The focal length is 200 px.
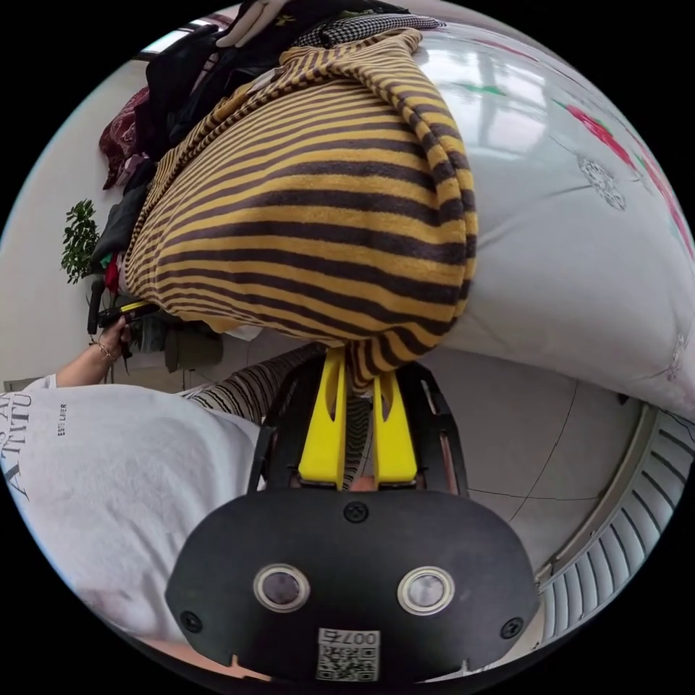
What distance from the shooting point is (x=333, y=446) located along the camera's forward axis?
0.067m

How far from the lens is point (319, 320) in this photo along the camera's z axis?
0.087 m

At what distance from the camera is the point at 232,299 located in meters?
0.103

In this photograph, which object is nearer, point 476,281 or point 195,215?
point 476,281

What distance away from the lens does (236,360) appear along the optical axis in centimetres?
108.5

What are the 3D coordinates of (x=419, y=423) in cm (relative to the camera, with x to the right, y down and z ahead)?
(2.7, 2.6, 7.2)

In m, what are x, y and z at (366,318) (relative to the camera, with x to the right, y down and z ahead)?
(0.007, -0.013, 0.075)

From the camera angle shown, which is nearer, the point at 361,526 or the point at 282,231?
the point at 361,526

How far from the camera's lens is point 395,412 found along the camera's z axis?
7.7 centimetres

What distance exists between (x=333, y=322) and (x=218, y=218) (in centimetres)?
7.9

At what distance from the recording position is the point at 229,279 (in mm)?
91

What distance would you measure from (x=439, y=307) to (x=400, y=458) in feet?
0.165

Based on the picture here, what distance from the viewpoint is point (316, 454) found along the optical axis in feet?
0.210

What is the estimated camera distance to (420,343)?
0.068m

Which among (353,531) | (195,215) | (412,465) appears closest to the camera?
(353,531)

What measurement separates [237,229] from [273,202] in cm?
2.3

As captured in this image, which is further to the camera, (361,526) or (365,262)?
(365,262)

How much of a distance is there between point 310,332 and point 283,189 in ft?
0.210

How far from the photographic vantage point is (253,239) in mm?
72

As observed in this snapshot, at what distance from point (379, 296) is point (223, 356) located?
1334 millimetres

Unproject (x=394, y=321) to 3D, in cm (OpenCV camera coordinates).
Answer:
(1.6, -1.1, 6.9)

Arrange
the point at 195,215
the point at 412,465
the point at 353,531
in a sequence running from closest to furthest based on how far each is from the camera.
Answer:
the point at 353,531
the point at 412,465
the point at 195,215

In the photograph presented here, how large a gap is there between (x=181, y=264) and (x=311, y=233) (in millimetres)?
104
